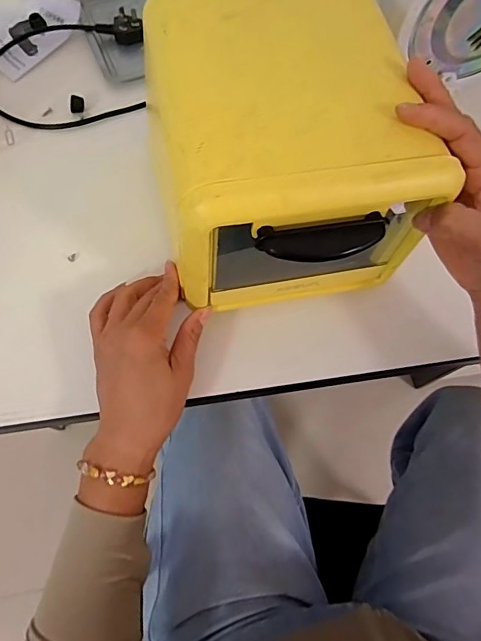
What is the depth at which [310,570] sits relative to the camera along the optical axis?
1.892ft

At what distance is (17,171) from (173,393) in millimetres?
303

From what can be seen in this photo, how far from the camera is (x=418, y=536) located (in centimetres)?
58.3

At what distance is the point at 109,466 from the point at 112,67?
43.7cm

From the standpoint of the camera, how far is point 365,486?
1089mm

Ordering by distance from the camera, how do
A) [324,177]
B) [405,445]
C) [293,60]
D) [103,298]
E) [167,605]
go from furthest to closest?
1. [405,445]
2. [167,605]
3. [103,298]
4. [293,60]
5. [324,177]

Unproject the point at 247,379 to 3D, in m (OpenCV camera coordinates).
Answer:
(0.005, 0.047, 0.396)

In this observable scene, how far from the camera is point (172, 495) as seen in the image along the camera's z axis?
597 millimetres

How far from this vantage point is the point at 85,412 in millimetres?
385

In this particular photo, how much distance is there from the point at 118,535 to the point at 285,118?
0.981 ft

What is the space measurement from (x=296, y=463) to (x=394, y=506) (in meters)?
0.487

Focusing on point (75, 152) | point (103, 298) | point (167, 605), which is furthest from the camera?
point (167, 605)

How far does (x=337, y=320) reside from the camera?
15.98 inches

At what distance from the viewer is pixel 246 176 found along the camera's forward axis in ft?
0.838

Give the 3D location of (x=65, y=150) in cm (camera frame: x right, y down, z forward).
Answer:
(-18.8, -18.4, 46.8)

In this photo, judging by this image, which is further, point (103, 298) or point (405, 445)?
point (405, 445)

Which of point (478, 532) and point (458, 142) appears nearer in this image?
point (458, 142)

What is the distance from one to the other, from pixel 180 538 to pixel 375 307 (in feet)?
1.163

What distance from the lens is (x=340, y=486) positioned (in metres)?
1.100

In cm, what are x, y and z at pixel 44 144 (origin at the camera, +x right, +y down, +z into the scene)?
(-21.4, -19.2, 47.2)

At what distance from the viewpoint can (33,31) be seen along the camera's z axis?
52.6cm

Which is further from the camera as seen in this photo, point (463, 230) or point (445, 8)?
point (445, 8)

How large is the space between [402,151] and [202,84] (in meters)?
0.133
